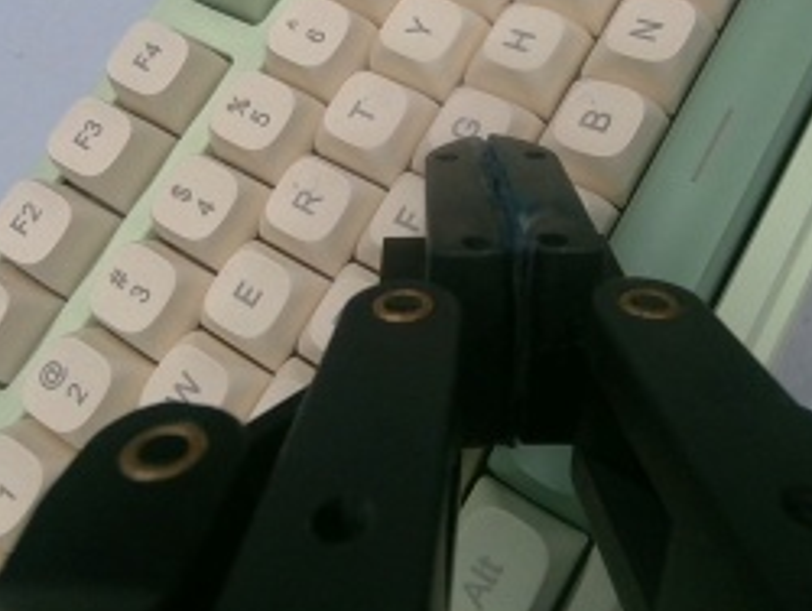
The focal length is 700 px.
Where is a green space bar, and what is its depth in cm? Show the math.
Position in the image: (738, 125)
Endpoints: (712, 56), (810, 106)
Span in the image = sqrt((810 - 712)**2 + (106 - 56)**2) = 110 px
Actual span ~ 1.7 cm
Distance from the camera = focal length * actual span / span in the image = 700 * 1.7 / 110 = 10.8 cm
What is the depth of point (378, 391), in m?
0.064
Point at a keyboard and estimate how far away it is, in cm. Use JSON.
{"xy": [651, 11], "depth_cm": 11.8}
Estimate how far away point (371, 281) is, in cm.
11.4
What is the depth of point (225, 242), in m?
0.123
